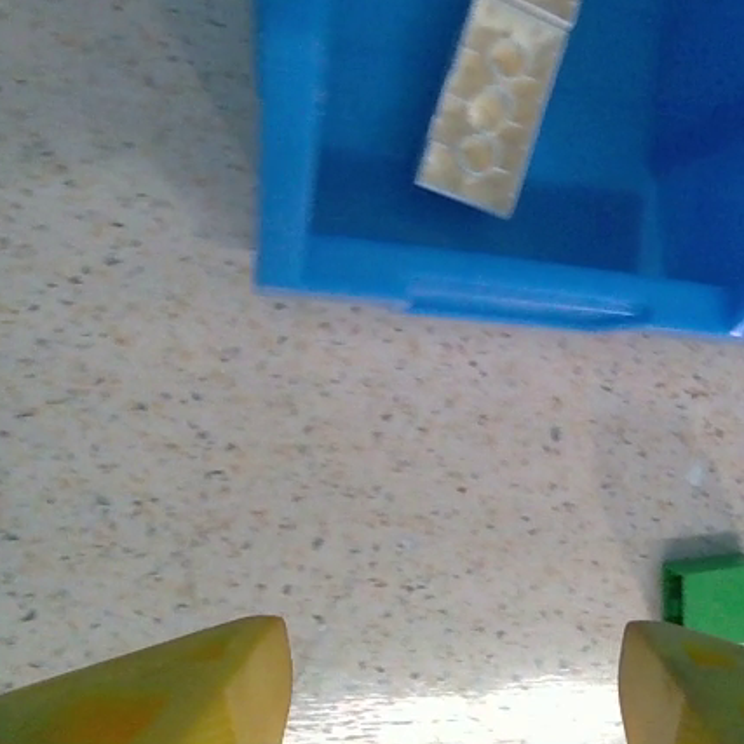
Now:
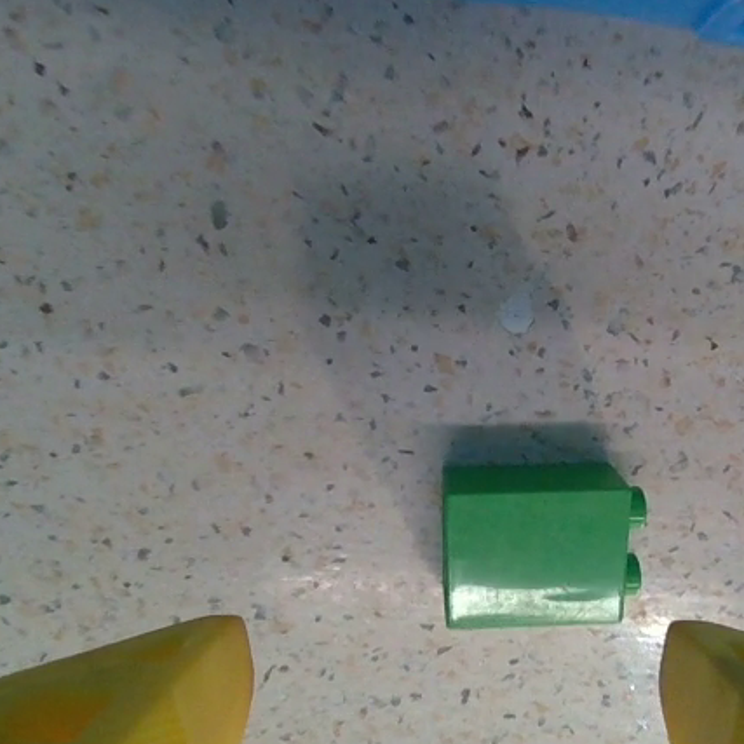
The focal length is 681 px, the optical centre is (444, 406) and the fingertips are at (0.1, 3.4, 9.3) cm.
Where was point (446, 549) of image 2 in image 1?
[683, 606]
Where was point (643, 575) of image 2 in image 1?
out of view
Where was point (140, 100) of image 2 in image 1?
[520, 377]
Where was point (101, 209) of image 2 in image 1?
[496, 434]
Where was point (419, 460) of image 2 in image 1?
[650, 560]
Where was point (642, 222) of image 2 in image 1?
out of view
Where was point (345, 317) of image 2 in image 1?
[614, 484]
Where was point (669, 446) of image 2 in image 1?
out of view
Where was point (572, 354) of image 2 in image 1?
[721, 495]
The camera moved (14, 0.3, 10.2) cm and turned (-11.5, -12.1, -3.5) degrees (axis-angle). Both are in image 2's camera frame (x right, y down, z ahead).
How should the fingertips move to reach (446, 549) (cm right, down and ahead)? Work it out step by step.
In image 1: (683, 606)
Lens distortion: small
Corrected for the turn = (683, 606) rotated by (11.5, 12.1, 3.5) degrees = (836, 495)
Disparity in x = 836 − 446 = 390 px
Pixels from centre = 836 − 444 = 392 px
Depth = (focal length × move right − pixels from centre × move ahead) / disparity = (681 × 14 − 392 × 10.2) / 390 = (9534 − 3998.4) / 390 = 5535.6 / 390 = 14.2 cm
Right of the camera = (x − centre x) × depth / focal length = (446 − 444) × 14.2 / 681 = 0.0 cm
Down from the camera = (y − centre y) × depth / focal length = (549 − 406) × 14.2 / 681 = 3.0 cm
From the fingertips = (right, down, depth) − fingertips = (0.0, 3.0, 14.2) − (0.1, 3.4, 9.3) = (-0.1, -0.4, 4.9) cm
If I closed now, would that point be between the fingertips? no
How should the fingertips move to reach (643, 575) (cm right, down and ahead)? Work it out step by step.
In image 1: out of view, so can't triangulate
Depth ≈ 16.0 cm
Right of the camera = (x − centre x) × depth / focal length = (643 − 444) × 16.0 / 681 = 4.7 cm
Down from the camera = (y − centre y) × depth / focal length = (575 − 406) × 16.0 / 681 = 4.0 cm
From the fingertips = (right, down, depth) − fingertips = (4.7, 4.0, 16.0) − (0.1, 3.4, 9.3) = (4.6, 0.6, 6.7) cm
If I closed now, would that point be between the fingertips? no
